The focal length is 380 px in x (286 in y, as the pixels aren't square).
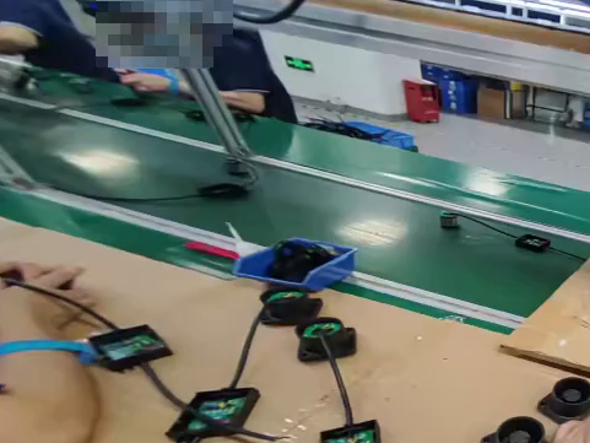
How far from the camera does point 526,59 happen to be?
42.4cm

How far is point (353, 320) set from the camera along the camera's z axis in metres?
0.727

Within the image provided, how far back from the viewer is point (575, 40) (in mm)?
364

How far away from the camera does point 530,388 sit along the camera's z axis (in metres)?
0.460

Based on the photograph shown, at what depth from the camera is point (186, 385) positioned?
65.2cm
